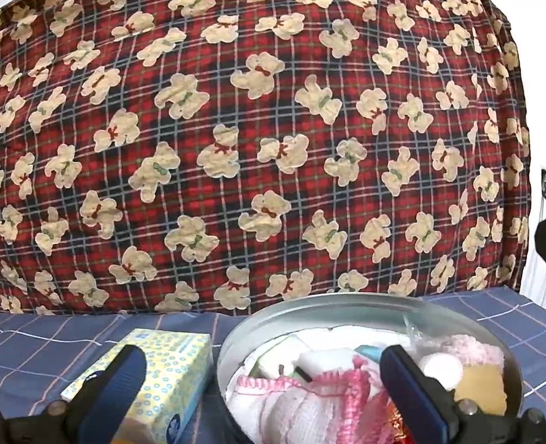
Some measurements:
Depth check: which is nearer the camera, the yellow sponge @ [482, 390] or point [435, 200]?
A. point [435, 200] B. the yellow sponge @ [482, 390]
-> B
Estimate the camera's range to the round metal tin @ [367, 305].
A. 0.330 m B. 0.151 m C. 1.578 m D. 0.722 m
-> A
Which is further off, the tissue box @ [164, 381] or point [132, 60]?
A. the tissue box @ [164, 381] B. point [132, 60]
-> B
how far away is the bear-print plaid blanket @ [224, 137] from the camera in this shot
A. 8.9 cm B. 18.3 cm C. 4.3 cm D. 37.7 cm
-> D
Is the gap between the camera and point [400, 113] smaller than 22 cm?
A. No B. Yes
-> A
